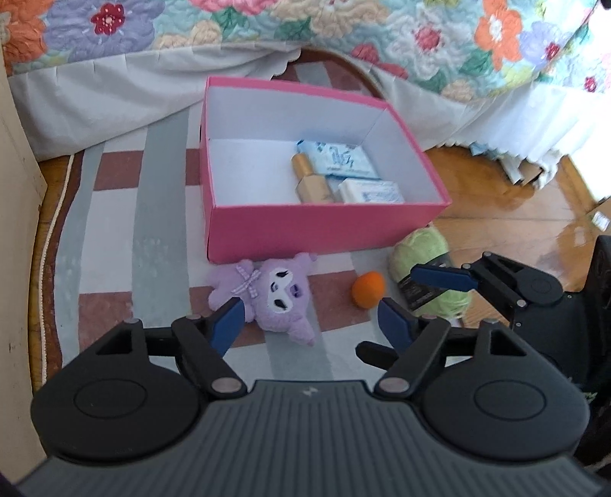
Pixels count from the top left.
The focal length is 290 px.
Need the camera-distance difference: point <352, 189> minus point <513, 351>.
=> Approximately 0.291 m
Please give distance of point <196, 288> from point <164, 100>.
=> Approximately 0.277 m
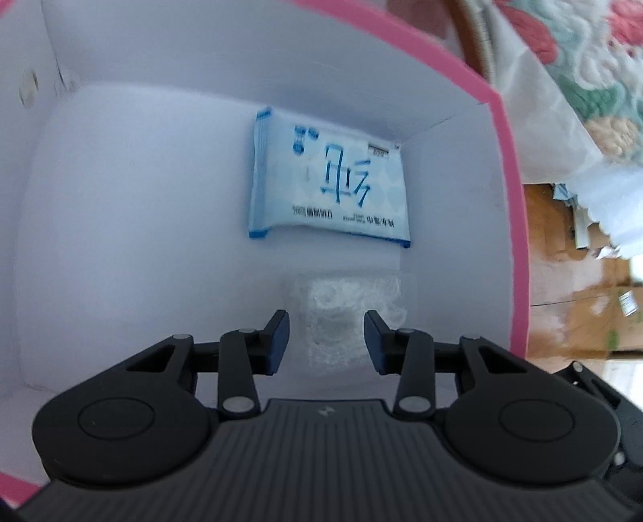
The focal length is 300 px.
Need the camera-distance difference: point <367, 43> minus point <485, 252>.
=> Approximately -0.041 m
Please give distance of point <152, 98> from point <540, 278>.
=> Approximately 0.560 m
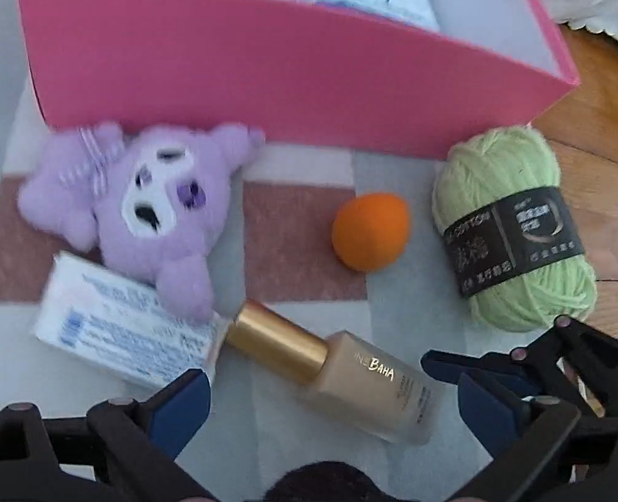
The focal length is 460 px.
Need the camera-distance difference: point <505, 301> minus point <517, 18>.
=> Approximately -0.035 m
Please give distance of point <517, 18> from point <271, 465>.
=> Approximately 0.316 m
